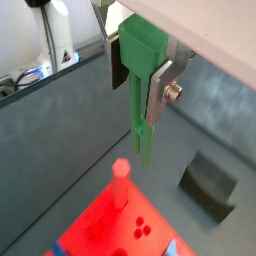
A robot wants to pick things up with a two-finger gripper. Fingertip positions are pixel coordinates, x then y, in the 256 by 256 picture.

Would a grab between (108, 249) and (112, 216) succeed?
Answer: No

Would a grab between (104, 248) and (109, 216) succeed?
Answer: No

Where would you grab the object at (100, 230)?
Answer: [[81, 236], [109, 226]]

